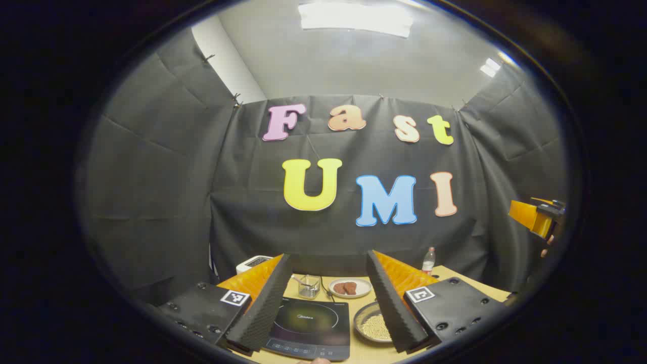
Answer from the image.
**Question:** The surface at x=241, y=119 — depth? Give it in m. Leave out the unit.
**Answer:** 1.141

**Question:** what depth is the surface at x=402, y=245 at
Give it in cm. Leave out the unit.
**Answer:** 78.1

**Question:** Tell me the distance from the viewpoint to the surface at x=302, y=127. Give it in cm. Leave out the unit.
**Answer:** 104.9

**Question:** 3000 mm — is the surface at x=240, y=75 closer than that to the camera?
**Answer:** Yes.

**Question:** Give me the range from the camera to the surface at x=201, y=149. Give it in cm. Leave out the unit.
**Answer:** 83.5

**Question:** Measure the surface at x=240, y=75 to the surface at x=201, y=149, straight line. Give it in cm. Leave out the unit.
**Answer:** 159.8

